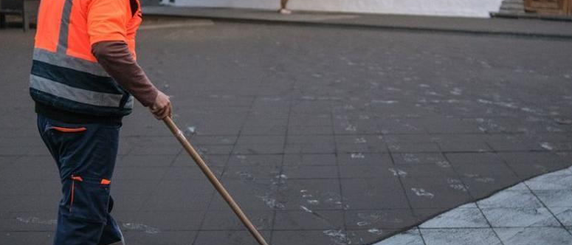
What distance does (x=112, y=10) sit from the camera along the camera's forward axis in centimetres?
333

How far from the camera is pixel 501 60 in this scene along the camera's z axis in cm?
1348

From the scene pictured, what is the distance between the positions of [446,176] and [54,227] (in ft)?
8.29

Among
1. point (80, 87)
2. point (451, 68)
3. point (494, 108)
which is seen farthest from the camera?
point (451, 68)

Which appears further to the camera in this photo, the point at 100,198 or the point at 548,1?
the point at 548,1

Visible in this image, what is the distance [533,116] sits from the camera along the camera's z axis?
333 inches

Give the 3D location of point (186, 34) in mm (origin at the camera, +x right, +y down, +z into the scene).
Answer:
(-1887, -1671, 18166)

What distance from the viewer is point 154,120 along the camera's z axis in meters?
8.23

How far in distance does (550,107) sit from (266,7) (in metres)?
18.3

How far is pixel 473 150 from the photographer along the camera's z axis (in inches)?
273

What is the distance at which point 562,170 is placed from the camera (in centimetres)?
625

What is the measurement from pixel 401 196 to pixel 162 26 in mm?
15134

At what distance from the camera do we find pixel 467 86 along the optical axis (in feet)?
34.3

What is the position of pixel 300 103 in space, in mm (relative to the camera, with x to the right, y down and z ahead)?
(135, -181, 9186)

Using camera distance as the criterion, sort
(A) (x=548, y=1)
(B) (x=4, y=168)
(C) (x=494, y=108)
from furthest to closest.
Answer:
(A) (x=548, y=1), (C) (x=494, y=108), (B) (x=4, y=168)

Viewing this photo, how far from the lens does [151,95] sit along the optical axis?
3445mm

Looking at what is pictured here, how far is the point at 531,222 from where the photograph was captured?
16.4 ft

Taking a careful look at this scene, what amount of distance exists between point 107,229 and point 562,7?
19.5 metres

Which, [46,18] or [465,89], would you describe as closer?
[46,18]

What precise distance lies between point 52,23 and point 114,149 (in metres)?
0.52

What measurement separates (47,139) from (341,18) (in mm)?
18659

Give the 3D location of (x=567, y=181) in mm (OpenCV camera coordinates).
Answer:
(1748, 364, 5914)

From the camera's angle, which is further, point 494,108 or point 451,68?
point 451,68
